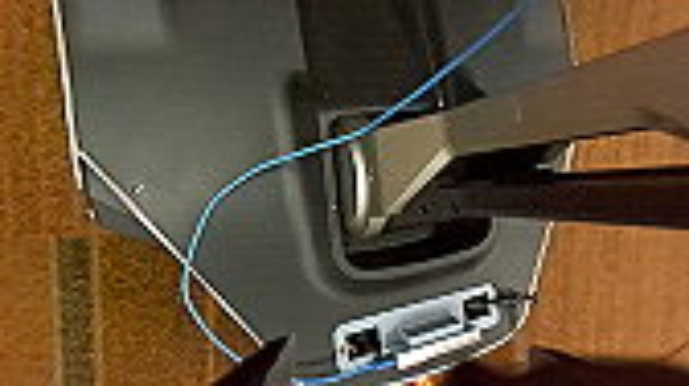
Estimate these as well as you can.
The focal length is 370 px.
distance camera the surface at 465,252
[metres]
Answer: 0.434 metres
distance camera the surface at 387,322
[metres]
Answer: 0.420 metres
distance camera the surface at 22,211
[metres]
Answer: 0.573 metres
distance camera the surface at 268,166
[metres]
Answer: 0.356 metres
